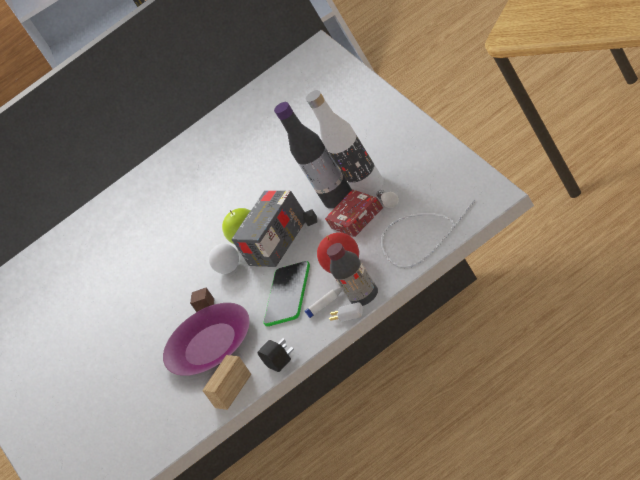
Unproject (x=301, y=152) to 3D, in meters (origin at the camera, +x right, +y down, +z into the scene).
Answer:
(-0.034, -0.160, 4.260)

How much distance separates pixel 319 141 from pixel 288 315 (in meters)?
0.341

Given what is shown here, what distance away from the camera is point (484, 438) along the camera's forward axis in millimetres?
4859

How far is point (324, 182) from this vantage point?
4.301 m

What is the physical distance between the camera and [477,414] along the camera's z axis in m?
4.924

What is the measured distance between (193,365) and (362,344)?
1066 millimetres

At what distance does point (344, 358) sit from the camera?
5193 mm

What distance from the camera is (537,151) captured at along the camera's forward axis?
5497mm

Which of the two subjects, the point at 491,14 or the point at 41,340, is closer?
the point at 41,340

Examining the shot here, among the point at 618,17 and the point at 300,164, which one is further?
the point at 618,17

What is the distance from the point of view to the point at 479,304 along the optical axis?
17.015ft

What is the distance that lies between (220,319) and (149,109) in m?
0.666

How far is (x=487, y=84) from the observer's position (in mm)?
5797

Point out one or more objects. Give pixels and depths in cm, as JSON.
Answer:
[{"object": "phone", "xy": [286, 293], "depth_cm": 420.2}, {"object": "bottle", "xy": [345, 147], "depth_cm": 424.7}]

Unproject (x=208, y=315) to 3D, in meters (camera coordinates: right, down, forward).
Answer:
(-0.204, 0.138, 4.258)

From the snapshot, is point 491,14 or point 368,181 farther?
point 491,14

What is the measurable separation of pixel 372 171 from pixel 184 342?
46.8 cm

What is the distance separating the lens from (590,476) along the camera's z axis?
4.632 metres
